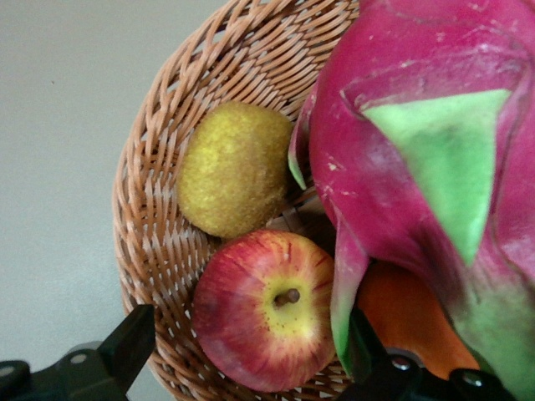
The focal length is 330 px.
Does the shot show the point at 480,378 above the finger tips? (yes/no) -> No.
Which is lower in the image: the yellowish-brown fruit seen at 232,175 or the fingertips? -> The fingertips.
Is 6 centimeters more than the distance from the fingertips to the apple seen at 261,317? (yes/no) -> Yes.
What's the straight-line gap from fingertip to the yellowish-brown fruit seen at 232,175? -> ~3.1 inches.
